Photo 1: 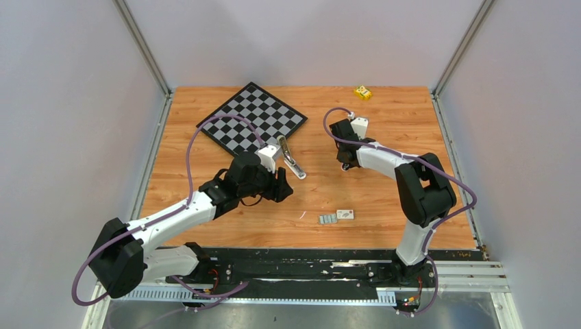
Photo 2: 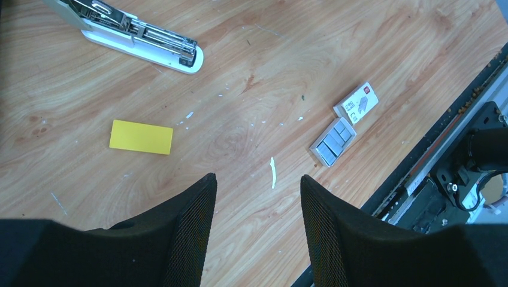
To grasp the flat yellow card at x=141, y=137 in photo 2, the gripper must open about 2.5 cm.
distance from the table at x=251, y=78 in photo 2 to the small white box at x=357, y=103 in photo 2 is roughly 13.3 cm
